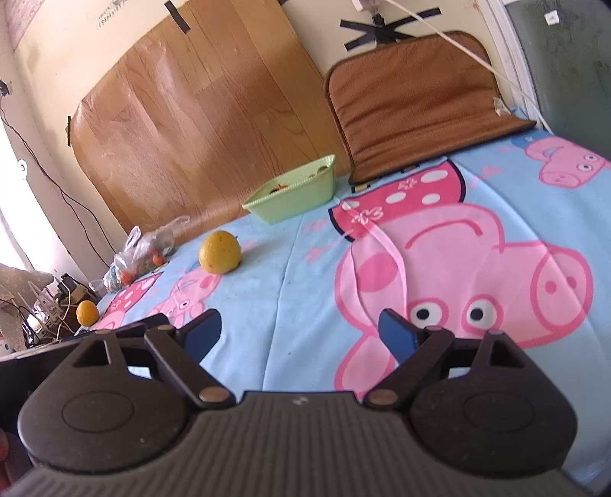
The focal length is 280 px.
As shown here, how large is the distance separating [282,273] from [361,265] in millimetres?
102

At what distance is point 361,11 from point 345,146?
0.302 metres

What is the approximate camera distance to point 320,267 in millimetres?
304

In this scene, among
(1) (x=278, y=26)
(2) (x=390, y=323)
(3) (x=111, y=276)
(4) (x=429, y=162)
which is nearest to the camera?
(2) (x=390, y=323)

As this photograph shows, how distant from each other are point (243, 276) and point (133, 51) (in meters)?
0.649

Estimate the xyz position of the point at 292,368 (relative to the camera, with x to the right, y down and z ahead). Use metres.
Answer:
(-0.004, 0.095, 0.206)

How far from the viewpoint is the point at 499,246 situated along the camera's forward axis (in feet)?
0.635

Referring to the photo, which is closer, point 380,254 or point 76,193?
point 380,254

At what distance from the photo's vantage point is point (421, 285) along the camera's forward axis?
21.1cm

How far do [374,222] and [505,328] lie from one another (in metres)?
0.206

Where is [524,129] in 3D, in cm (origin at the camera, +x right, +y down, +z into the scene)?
(37.0, -19.0, 32.5)

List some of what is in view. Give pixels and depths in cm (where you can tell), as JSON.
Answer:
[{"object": "clear plastic bag", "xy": [143, 250]}, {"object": "smaller orange fruit", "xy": [87, 313], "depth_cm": 53.0}, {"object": "large yellow fruit", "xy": [220, 252], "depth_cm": 38.4}, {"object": "brown padded mat", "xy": [416, 103], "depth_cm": 49.1}, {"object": "pale green basket", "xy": [294, 194], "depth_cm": 44.8}]

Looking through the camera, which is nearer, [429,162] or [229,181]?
[429,162]

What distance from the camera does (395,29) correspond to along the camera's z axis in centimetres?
42.9

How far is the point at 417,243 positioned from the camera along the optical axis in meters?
0.254

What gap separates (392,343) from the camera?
0.363 feet

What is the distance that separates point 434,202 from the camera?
0.295 metres

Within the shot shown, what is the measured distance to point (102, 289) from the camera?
2.257 ft
